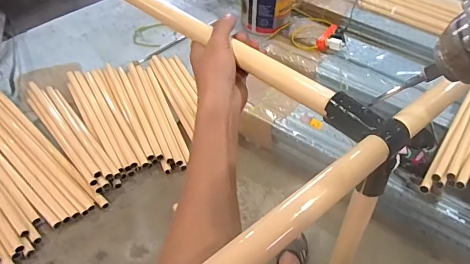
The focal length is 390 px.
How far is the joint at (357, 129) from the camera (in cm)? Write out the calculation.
Edges: (325, 105), (405, 146)
Actual size ≈ 9.0 cm
Size in pixels = √((405 - 325)² + (146 - 105)²) = 90 px
Depth = focal length · actual size / size in pixels = 390 · 9.0 / 90 = 39.0 cm
